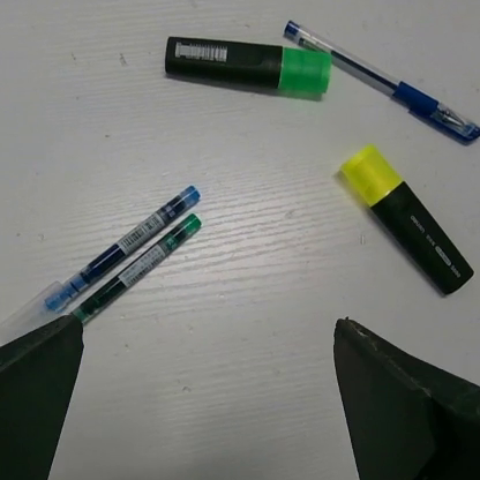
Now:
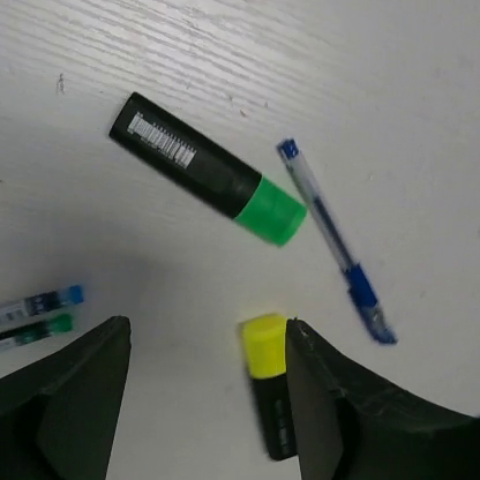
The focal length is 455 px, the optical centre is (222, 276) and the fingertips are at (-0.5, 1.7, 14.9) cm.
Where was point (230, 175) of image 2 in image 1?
[258, 51]
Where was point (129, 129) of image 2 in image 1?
[176, 55]
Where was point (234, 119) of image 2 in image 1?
[243, 30]
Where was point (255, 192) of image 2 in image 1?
[282, 60]
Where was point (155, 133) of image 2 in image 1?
[194, 49]
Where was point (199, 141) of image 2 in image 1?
[225, 42]
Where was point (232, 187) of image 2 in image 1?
[265, 63]
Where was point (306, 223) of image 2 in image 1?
[337, 75]
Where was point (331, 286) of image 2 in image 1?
[392, 113]
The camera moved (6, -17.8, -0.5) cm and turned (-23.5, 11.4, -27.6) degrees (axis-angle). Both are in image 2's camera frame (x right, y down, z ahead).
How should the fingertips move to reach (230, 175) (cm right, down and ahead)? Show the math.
In image 1: (258, 51)
Lens distortion: small
Corrected for the turn = (258, 51) rotated by (23.5, -11.4, 27.6) degrees = (354, -201)
Parallax in y = -201 - 175 = -376 px
Pixels from centre = -201 - 276 = -477 px
Depth = (focal length * move down - pixels from centre * move ahead) / parallax = (455 * (-17.8) - (-477) * (-0.5)) / (-376) = (-8099 - 238.5) / (-376) = -8337.5 / (-376) = 22.2 cm
Right of the camera = (x - centre x) * depth / focal length = (230 - 222) * 22.2 / 455 = 0.4 cm
Down from the camera = (y - centre y) * depth / focal length = (175 - 276) * 22.2 / 455 = -4.9 cm
Offset = (right, down, depth) - fingertips = (0.4, -4.9, 22.2) - (-0.5, 1.7, 14.9) = (0.9, -6.6, 7.3) cm
Between the fingers? no
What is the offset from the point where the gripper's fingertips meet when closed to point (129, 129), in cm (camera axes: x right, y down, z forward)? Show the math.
In image 1: (176, 55)
Lens distortion: small
Corrected for the turn = (176, 55) rotated by (23.5, -11.4, 27.6) degrees = (260, -276)
Parallax in y = -276 - 129 = -405 px
Pixels from centre = -276 - 276 = -552 px
Depth = (focal length * move down - pixels from centre * move ahead) / parallax = (455 * (-17.8) - (-552) * (-0.5)) / (-405) = (-8099 - 276) / (-405) = -8375 / (-405) = 20.7 cm
Right of the camera = (x - centre x) * depth / focal length = (129 - 222) * 20.7 / 455 = -4.2 cm
Down from the camera = (y - centre y) * depth / focal length = (129 - 276) * 20.7 / 455 = -6.7 cm
Offset = (right, down, depth) - fingertips = (-4.2, -6.7, 20.7) - (-0.5, 1.7, 14.9) = (-3.7, -8.4, 5.8) cm
Between the fingers? no
